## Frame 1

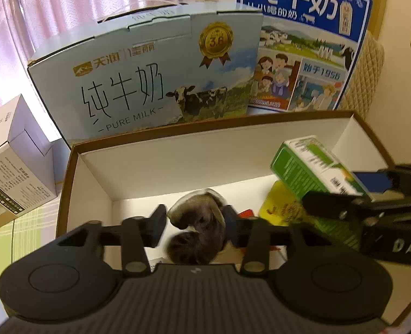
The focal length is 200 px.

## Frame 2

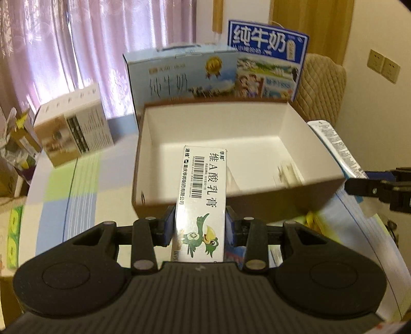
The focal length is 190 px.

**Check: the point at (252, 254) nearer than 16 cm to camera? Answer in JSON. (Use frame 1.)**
{"value": true}

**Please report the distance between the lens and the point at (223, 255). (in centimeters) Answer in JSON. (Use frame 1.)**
{"value_cm": 21.9}

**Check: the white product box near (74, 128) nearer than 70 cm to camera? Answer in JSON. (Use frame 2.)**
{"value": true}

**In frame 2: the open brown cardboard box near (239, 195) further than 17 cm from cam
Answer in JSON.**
{"value": true}

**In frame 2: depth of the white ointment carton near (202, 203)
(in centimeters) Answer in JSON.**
{"value_cm": 13.7}

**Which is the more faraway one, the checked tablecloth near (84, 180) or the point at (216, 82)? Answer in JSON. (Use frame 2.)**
{"value": "point at (216, 82)"}

